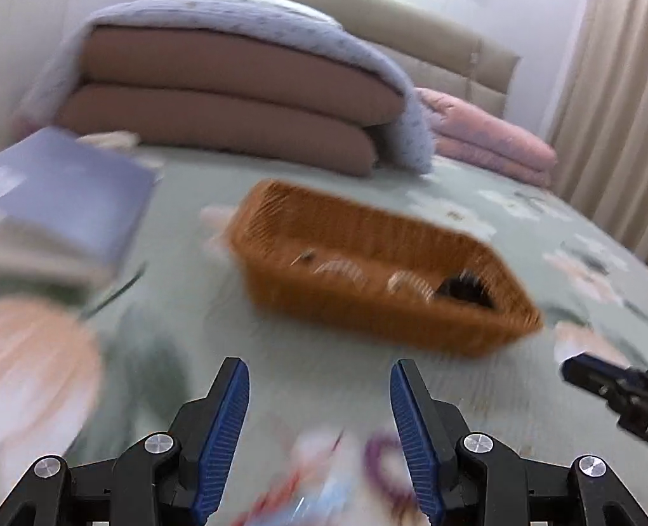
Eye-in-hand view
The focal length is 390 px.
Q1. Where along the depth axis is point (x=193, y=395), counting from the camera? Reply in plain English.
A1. The depth is 23.7 centimeters.

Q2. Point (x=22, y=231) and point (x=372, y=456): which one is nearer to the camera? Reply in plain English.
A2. Pretty sure it's point (x=372, y=456).

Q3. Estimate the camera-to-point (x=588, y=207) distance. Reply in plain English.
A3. The depth is 182.1 centimeters.

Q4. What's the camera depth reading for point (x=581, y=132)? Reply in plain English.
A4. I'd say 185.0 centimeters.

